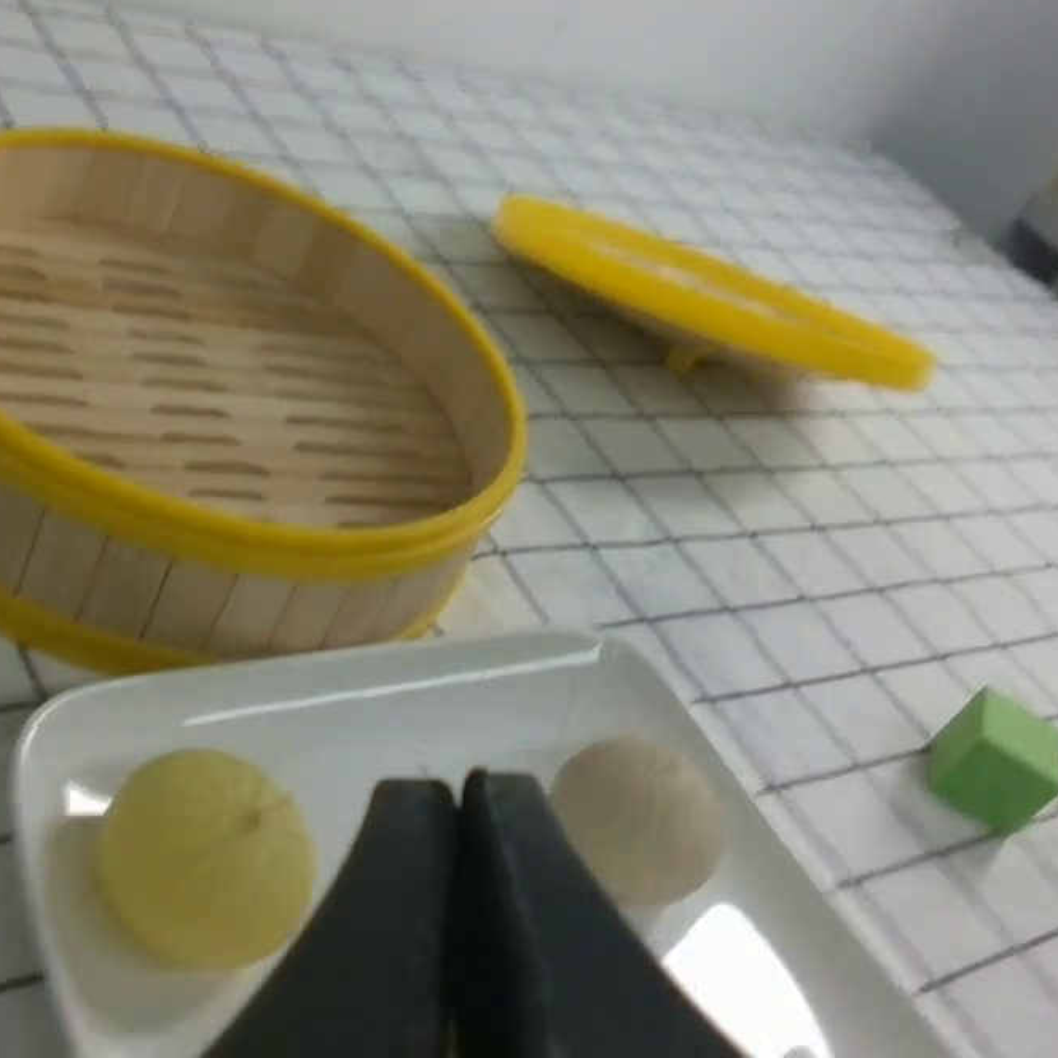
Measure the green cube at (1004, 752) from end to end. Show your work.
Actual size ~ 4.3 cm
Opposite edges: (967, 813), (1030, 711)
Apparent size = sqrt((1030 - 967)**2 + (813 - 711)**2) = 120 px
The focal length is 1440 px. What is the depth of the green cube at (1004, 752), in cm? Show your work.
Distance from the camera = focal length * actual size / apparent size = 1440 * 4.3 / 120 = 51.6 cm
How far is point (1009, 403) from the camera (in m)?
0.85
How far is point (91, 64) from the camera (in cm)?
71.0
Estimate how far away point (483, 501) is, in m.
0.45
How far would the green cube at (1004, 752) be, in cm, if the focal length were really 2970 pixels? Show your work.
Distance from the camera = focal length * actual size / apparent size = 2970 * 4.3 / 120 = 106.4 cm
